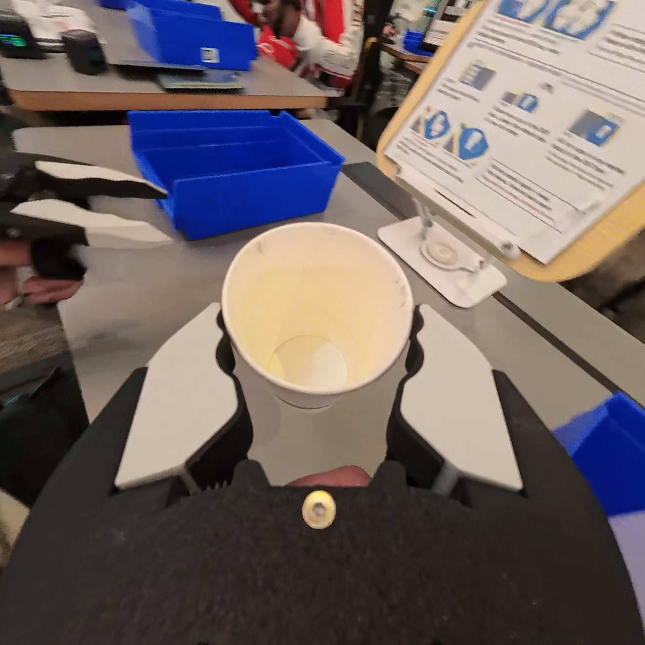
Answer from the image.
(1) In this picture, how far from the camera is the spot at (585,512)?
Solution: approx. 5.3 centimetres
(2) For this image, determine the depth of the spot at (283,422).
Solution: approx. 28.7 centimetres
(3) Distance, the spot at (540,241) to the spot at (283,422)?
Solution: approx. 36.6 centimetres
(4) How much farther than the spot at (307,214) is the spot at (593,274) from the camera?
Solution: approx. 149.6 centimetres
